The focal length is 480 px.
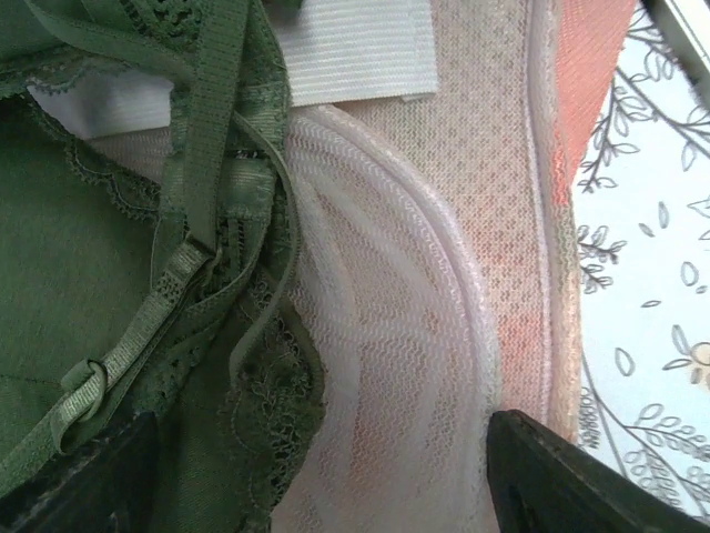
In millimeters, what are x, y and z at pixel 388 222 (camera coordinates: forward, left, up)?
(110, -7, 10)

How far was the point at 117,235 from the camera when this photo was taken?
11.6cm

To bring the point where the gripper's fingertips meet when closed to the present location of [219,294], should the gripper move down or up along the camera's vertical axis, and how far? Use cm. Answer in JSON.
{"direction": "up", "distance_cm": 2.8}

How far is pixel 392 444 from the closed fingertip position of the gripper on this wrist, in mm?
24

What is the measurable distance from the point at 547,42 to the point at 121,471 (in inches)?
4.81

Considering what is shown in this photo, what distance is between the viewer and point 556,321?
10.9cm

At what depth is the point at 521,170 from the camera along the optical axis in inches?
4.37

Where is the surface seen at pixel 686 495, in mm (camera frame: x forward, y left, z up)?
(114, -74, -51)

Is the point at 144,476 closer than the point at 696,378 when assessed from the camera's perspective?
Yes

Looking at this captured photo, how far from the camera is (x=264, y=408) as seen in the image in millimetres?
102

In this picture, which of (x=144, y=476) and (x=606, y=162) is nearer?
(x=144, y=476)

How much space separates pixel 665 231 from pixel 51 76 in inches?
5.70

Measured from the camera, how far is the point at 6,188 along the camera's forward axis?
11.7 cm

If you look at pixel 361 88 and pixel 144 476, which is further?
pixel 361 88

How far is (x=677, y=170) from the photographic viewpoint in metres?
0.111

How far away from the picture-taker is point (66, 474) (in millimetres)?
64

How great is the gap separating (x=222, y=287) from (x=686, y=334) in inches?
4.06

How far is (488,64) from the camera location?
0.367 feet

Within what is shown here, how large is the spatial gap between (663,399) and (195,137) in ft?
0.387

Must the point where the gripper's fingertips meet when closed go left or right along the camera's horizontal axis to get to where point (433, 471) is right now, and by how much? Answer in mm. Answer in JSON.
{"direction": "right", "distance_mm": 24}

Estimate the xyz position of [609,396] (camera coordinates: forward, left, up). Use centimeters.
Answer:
(11.7, -5.9, -3.0)

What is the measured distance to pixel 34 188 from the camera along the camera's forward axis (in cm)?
11.7

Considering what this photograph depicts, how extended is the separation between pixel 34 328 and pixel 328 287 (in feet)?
0.246

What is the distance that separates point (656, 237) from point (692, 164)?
17 millimetres

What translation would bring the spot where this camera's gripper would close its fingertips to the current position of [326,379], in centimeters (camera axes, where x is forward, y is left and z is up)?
(1.9, 0.0, 0.8)
